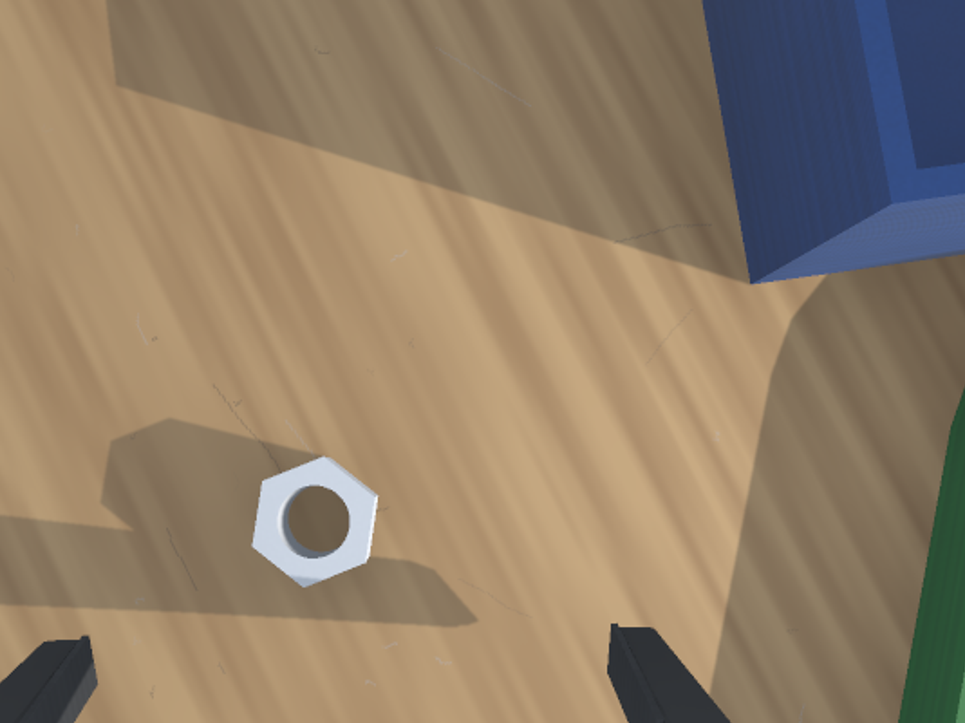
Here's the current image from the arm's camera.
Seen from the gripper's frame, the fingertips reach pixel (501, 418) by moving 3 centimetres to the right, 3 centimetres up and 2 centimetres forward.
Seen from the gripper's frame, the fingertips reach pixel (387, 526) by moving 1 centimetre to the right, 1 centimetre up and 2 centimetres forward.
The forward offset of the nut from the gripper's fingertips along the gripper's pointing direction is 1 centimetre.
